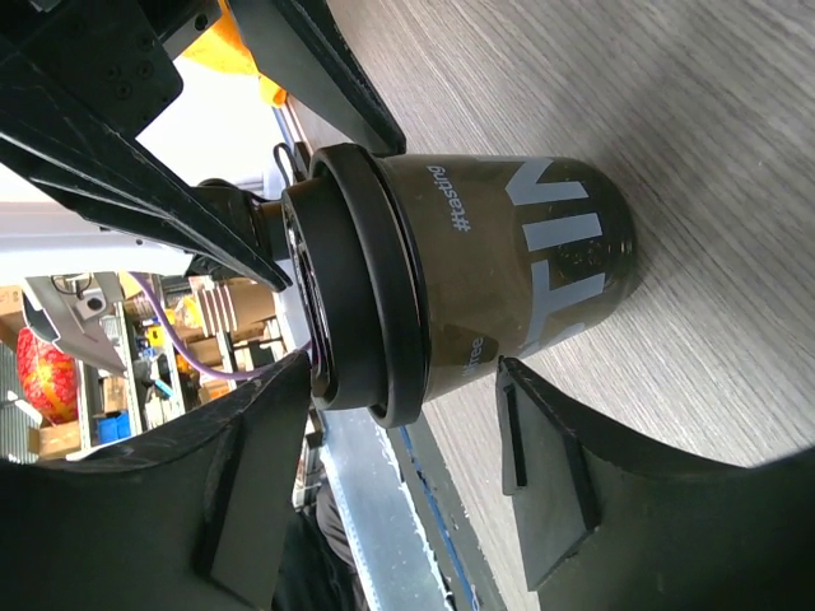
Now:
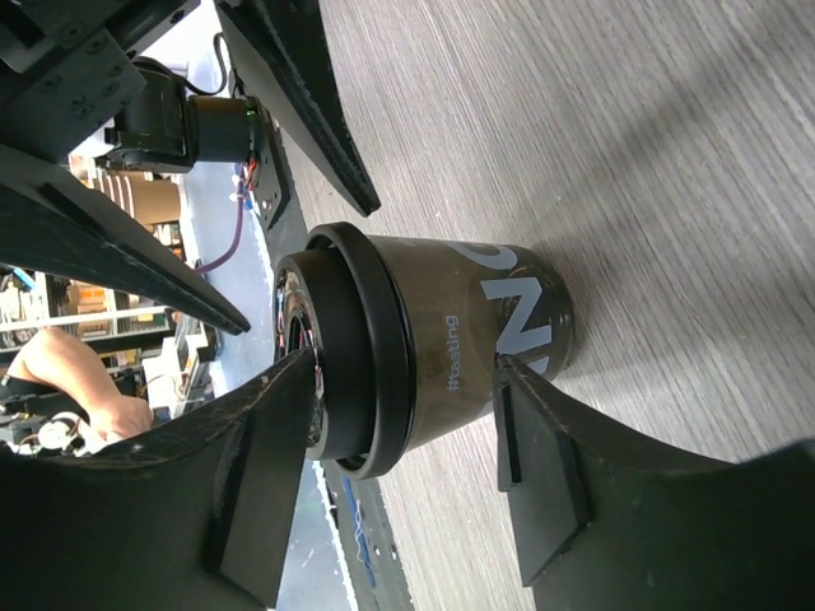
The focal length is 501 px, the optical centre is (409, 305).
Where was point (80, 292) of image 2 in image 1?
[209, 393]
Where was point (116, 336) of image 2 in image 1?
hidden
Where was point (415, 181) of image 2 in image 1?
hidden
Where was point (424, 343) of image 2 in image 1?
moved
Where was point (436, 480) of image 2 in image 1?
hidden
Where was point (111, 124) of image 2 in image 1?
hidden
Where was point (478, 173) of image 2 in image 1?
hidden
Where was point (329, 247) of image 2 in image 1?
moved
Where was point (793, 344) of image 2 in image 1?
out of view
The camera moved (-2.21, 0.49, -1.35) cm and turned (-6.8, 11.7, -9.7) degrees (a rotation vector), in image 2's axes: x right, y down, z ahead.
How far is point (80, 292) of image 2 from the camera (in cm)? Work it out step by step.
Same point in image 1: (209, 393)
Lens distortion: small
Without the rotation = (209, 393) rotated by (6.8, -11.7, 9.7) degrees = (73, 292)
Disparity in x = 73 - 80 = -7 px, too small to triangulate
Estimated depth ~ 319.3 cm
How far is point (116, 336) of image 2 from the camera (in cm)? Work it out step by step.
Same point in image 1: hidden, so can't triangulate
Estimated depth ~ 324.4 cm
